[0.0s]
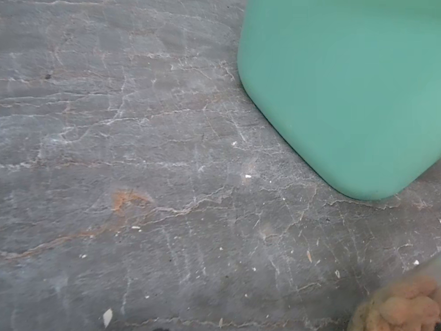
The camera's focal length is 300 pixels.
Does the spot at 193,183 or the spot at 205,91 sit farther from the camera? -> The spot at 205,91.
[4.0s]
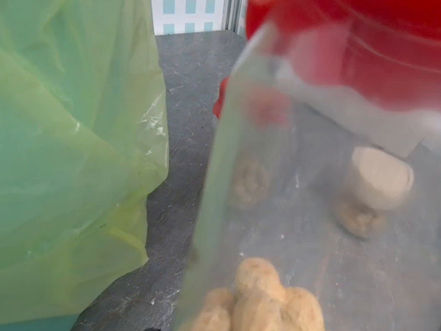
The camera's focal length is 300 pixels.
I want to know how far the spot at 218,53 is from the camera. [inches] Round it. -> 27 inches.
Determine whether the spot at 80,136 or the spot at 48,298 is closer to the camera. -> The spot at 80,136.
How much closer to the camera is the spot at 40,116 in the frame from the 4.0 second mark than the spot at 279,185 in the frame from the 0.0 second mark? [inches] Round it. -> 4 inches.
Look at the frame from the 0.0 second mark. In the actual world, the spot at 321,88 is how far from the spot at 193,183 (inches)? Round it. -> 4 inches.
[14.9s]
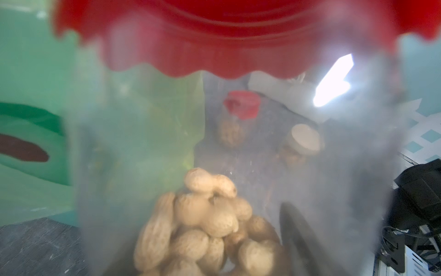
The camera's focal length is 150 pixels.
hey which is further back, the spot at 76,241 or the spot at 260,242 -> The spot at 76,241.
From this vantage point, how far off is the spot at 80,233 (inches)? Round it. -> 8 inches.
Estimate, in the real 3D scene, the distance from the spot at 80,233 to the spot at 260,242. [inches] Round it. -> 11 inches.
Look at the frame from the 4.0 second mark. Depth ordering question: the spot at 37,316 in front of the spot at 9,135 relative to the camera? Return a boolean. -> False
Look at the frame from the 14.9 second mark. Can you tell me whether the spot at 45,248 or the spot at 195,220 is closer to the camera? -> The spot at 195,220.
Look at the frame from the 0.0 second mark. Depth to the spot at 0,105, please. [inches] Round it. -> 8 inches.
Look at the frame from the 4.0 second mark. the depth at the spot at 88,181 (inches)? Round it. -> 6 inches.
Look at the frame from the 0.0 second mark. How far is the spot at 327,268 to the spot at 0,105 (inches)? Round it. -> 8 inches.
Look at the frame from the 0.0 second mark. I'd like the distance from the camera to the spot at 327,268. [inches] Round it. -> 7 inches.
